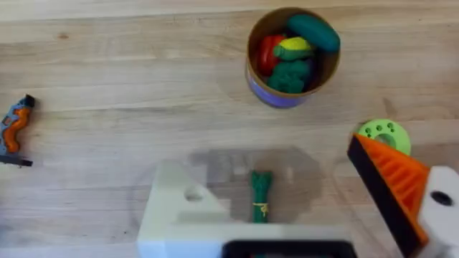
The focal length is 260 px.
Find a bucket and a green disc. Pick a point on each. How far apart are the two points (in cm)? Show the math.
Bucket: pixel (271, 24), depth ≈ 41.6 cm
Green disc: pixel (381, 130), depth ≈ 43.7 cm
Offset across the image ≈ 25.2 cm
Depth offset = 43.7 − 41.6 = 2.1 cm
Total distance = √(offset across the image² + depth offset²) = √(25.2² + 2.1²) = 25.3 cm
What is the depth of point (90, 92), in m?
0.477
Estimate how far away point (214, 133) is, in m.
0.460
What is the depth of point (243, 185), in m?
0.444
